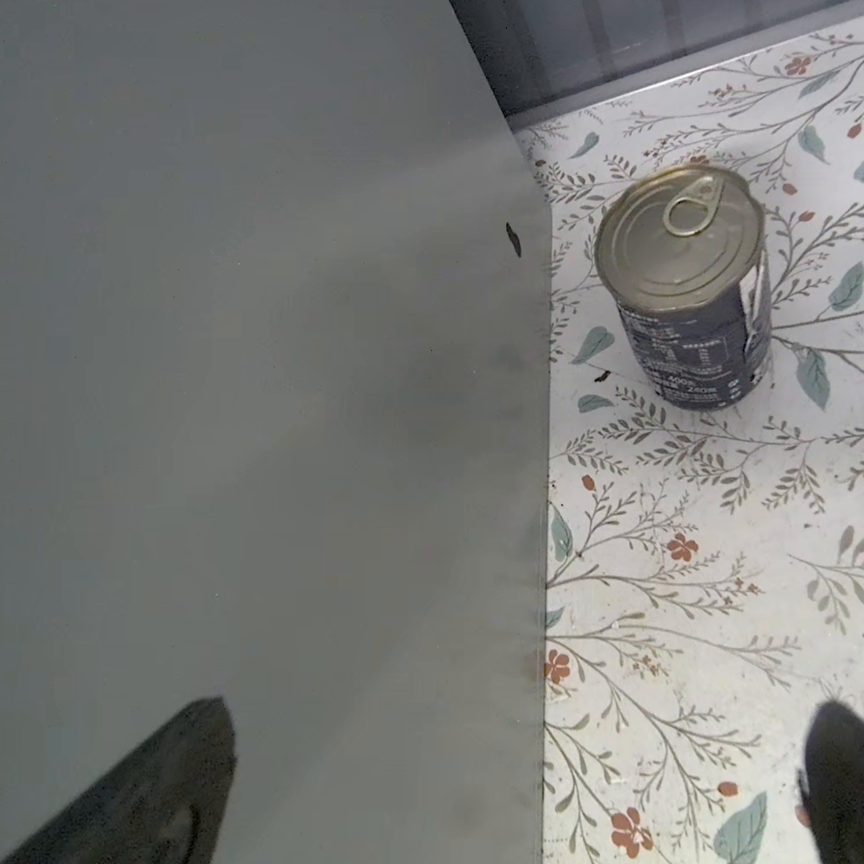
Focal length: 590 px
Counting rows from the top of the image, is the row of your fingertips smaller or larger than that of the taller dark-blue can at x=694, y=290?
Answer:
The row number is larger for the fingertips.
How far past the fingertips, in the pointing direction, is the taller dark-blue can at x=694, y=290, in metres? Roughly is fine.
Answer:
The taller dark-blue can at x=694, y=290 is 0.18m ahead.
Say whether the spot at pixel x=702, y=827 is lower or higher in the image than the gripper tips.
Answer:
The spot at pixel x=702, y=827 is lower in the image.
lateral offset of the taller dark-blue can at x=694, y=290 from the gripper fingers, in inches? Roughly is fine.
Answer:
Approximately 3in to the right.
